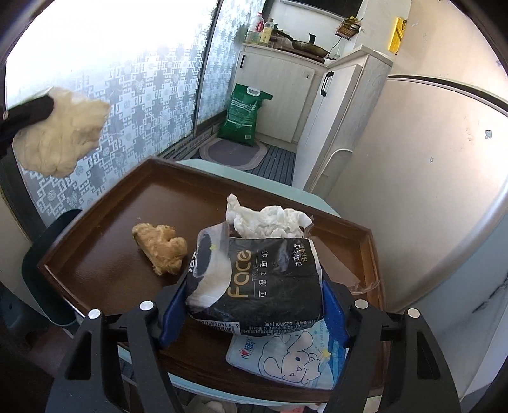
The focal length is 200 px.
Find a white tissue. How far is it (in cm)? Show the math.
Pixel: (274, 221)
Endpoints: (225, 212), (303, 232)
Size in pixels = √((303 − 225)² + (232 − 212)²) = 81 px
Real size ≈ 6.8 cm
Depth = focal length × real size / size in pixels = 200 × 6.8 / 81 = 16.8 cm
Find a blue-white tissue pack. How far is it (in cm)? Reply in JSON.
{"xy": [307, 357], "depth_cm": 9.1}
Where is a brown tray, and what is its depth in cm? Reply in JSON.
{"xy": [96, 264], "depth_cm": 11.1}
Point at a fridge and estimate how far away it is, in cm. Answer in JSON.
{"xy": [411, 184], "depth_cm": 19.0}
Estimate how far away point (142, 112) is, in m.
0.535
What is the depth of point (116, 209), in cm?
15.3
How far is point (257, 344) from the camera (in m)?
0.092
